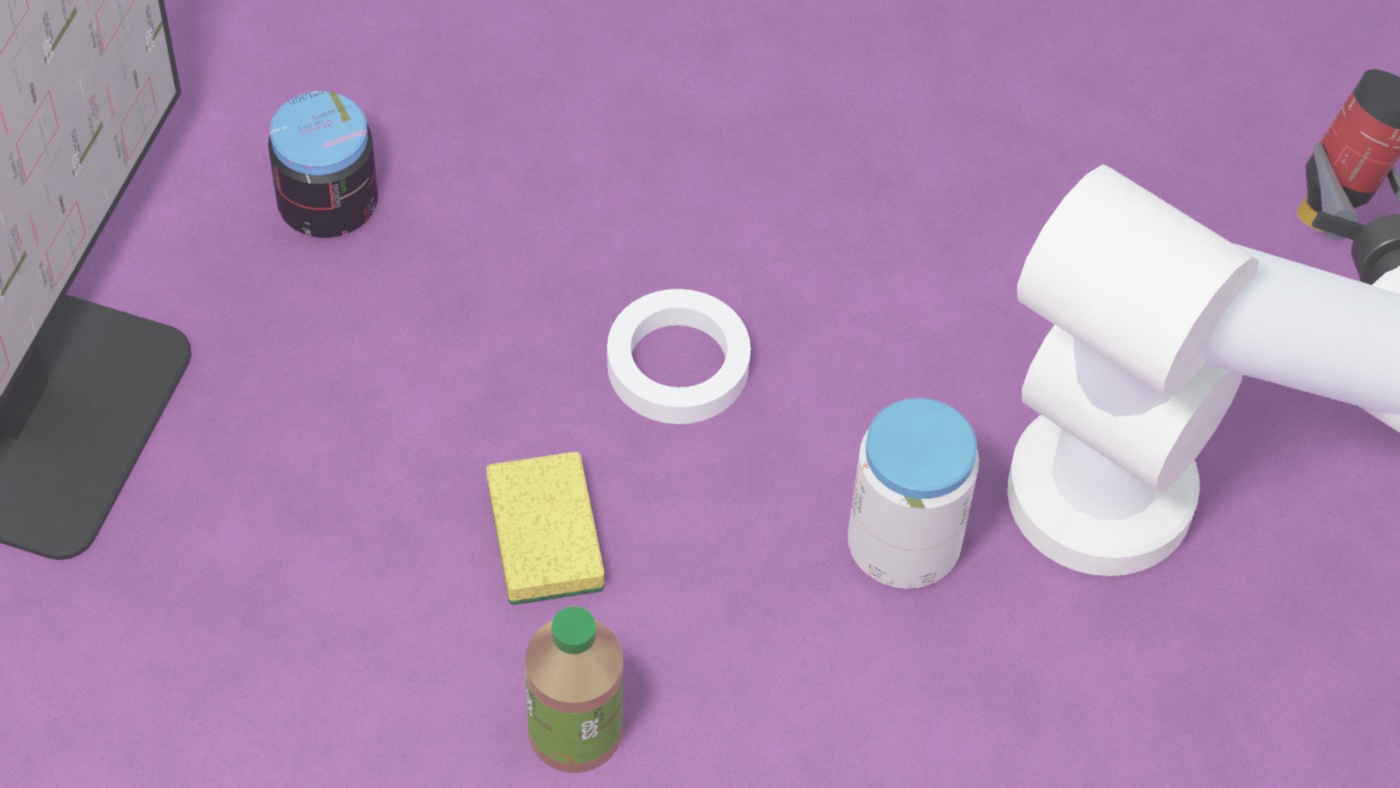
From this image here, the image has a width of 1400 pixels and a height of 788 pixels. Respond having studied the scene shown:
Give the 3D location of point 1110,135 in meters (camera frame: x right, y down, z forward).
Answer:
(0.343, -0.216, 2.347)

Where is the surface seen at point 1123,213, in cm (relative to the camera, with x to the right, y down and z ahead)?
(27.5, -11.7, 182.0)

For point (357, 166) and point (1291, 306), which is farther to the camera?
point (357, 166)

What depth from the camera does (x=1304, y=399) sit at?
2.205 m

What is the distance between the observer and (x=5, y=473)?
2.118 m

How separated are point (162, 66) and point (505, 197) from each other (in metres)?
0.298

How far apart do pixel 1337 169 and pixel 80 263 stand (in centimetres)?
97.1

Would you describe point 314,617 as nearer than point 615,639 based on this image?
No

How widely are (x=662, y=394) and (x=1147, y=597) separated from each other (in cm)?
39.9

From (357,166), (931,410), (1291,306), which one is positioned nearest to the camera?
(1291,306)

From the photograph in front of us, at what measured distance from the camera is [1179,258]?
1.802 metres

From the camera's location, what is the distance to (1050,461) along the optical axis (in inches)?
83.63

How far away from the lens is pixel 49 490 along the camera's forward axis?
2.111 m

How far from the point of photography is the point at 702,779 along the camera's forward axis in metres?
2.007

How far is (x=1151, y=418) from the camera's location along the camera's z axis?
1.960m

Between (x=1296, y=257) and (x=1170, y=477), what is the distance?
352 millimetres

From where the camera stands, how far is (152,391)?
2163 mm
